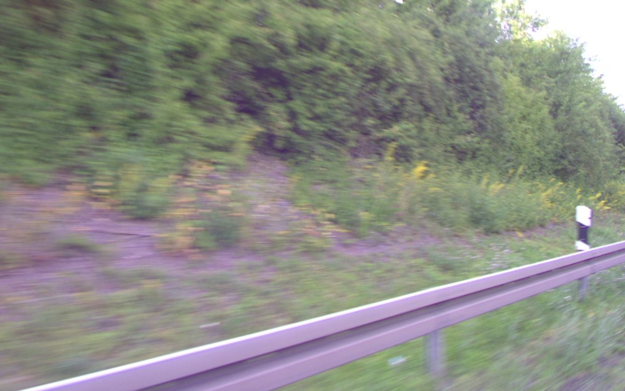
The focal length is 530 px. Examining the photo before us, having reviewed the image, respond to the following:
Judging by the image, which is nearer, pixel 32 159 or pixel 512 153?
pixel 32 159

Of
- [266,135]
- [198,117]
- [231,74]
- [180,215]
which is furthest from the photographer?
[266,135]

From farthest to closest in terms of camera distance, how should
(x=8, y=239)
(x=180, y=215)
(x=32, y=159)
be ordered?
(x=180, y=215)
(x=32, y=159)
(x=8, y=239)

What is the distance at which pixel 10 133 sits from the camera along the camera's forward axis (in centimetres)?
621

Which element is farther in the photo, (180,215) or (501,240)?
(501,240)

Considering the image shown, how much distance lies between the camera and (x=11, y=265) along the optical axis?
4.37 m

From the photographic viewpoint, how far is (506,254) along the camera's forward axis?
9.94 meters

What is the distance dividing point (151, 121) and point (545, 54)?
864 inches

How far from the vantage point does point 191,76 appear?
26.4 ft

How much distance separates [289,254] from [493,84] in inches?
397

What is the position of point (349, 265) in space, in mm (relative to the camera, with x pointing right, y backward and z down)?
(483, -7501, 934)

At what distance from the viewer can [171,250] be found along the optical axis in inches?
228

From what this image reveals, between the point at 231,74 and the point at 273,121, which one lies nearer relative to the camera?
the point at 231,74

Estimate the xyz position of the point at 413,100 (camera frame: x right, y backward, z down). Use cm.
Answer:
(221, -1229, -204)

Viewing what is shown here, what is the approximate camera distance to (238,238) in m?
6.55

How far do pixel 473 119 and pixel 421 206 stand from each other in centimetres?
457

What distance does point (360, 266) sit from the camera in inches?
297

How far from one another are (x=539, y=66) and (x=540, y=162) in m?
6.46

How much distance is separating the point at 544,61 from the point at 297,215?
70.1 ft

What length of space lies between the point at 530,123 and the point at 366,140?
8327 millimetres

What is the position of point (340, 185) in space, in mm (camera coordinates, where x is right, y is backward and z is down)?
(444, -9063, -166)

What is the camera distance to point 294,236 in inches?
295

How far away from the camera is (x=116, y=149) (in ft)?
20.5
